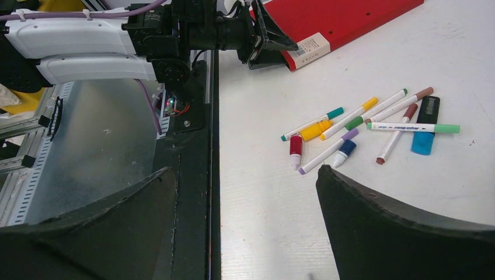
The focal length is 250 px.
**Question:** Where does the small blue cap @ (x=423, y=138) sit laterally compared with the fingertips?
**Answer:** 270 millimetres right.

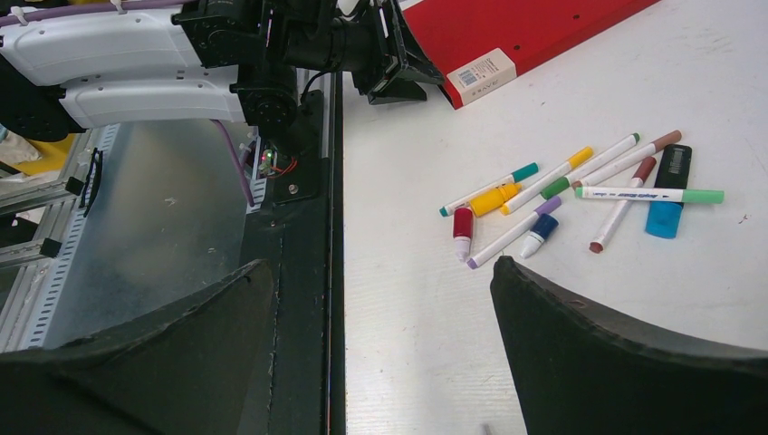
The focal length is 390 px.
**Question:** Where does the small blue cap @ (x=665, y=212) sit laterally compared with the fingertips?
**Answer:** 272 millimetres right.

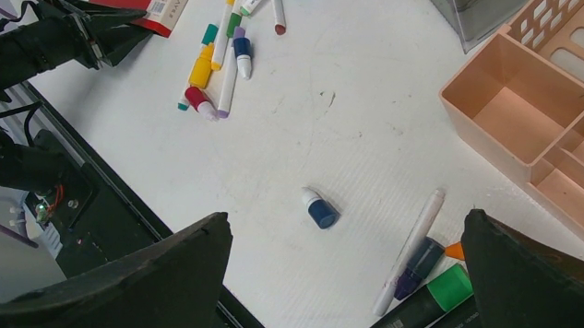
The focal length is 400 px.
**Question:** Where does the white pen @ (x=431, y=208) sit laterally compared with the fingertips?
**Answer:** 74 millimetres right.

